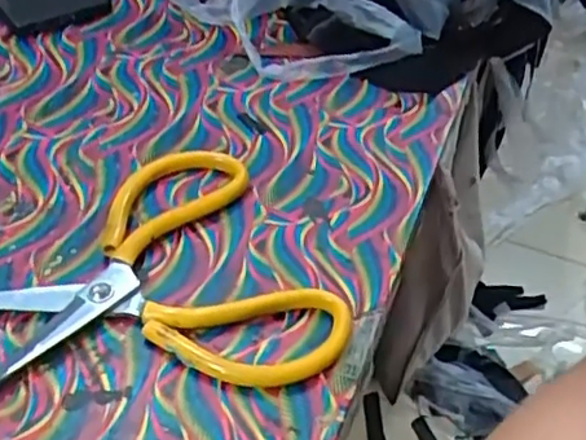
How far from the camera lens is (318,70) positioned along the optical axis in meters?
0.518

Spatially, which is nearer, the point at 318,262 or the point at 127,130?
the point at 318,262

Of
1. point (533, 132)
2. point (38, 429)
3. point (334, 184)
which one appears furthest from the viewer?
point (533, 132)

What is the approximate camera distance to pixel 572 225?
4.748 ft

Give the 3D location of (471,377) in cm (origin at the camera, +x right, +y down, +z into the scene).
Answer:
(26.9, 23.7, 112.7)

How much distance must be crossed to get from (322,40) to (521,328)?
0.869 meters

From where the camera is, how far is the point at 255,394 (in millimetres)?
343

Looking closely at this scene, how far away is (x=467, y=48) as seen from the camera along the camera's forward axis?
55.5 centimetres

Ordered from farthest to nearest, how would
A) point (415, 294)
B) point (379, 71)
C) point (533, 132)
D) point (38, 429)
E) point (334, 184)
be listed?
point (533, 132) → point (415, 294) → point (379, 71) → point (334, 184) → point (38, 429)

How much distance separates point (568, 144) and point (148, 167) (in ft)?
4.383

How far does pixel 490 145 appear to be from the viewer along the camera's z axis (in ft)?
2.744

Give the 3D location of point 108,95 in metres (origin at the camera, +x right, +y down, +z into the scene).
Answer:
(-0.122, -0.083, 0.492)

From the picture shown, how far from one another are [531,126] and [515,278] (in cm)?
35.6

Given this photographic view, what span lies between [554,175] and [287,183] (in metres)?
1.190

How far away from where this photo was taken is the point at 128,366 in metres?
0.348

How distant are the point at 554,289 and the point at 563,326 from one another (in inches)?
3.07

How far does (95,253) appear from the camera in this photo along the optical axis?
39.1 cm

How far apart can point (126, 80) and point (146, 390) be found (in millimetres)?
242

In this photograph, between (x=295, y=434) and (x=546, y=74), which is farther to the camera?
(x=546, y=74)

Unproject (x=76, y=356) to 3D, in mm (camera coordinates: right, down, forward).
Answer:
(-102, 64, 350)

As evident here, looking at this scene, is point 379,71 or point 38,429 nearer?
point 38,429

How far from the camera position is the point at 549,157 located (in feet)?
4.972

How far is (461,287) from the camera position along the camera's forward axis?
61.4 cm
